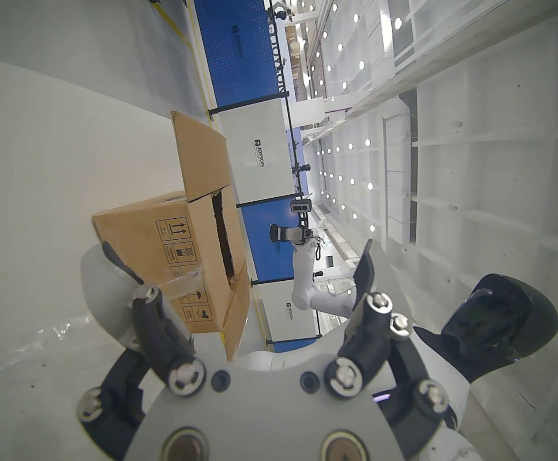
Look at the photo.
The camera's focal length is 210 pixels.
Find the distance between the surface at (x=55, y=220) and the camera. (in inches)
10.1 in
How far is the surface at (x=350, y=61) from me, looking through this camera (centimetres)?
541.1 cm
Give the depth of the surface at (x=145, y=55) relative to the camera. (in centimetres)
156.8 cm
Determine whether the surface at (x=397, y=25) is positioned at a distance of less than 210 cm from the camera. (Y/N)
N
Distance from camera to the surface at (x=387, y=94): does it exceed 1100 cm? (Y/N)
N
